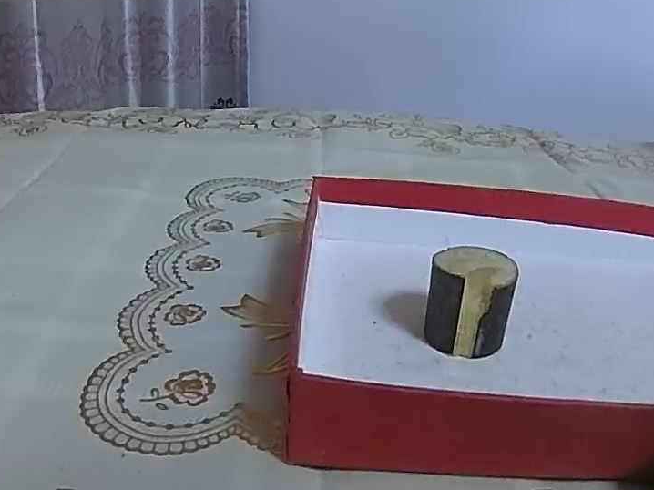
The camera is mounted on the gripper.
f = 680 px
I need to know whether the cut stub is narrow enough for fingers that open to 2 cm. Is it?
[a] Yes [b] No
[b] No
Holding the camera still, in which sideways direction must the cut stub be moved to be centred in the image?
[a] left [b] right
[a] left
